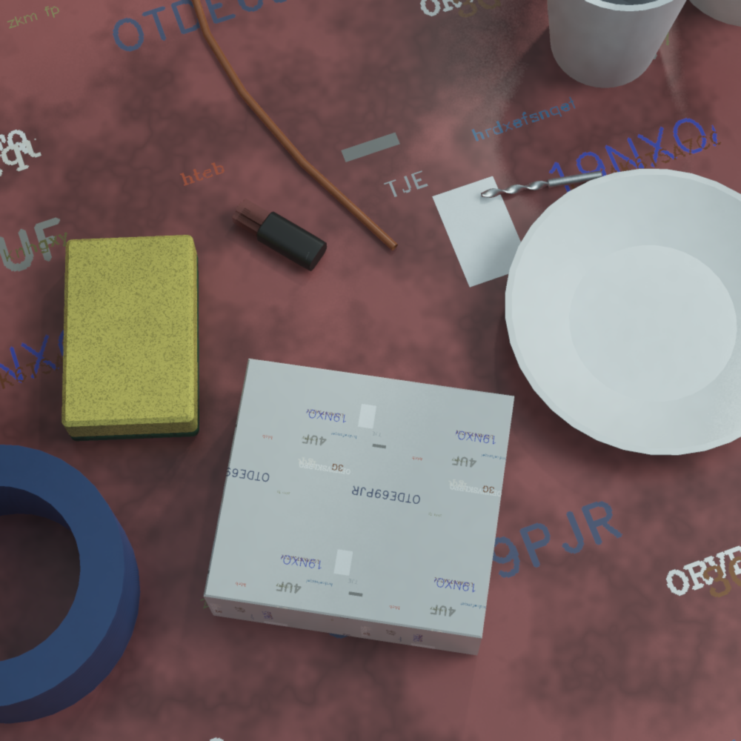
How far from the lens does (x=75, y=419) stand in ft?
2.534

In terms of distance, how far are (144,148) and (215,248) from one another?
0.064 m

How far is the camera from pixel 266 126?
2.773 feet

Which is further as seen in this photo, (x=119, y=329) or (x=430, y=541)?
(x=119, y=329)

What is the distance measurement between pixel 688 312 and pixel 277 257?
0.196 meters

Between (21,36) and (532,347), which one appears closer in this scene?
(532,347)

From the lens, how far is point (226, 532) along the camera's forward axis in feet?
2.415

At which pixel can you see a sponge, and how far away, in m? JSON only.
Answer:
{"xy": [131, 339], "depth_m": 0.785}

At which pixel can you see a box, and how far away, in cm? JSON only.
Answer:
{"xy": [361, 507], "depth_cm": 73.9}

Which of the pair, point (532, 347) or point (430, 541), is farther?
point (532, 347)

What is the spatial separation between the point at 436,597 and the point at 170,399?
0.152m

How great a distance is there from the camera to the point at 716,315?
80.7 cm

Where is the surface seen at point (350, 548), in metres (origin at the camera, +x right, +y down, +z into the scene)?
(-0.008, 0.076, 0.733)

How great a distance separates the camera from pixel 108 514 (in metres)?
0.734

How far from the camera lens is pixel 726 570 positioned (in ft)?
2.531

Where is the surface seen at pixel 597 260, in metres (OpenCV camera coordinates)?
(0.108, -0.052, 0.817)

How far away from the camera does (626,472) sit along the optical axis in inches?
30.99

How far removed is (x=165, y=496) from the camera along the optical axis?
786 millimetres

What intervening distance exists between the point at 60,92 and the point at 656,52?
0.295 metres
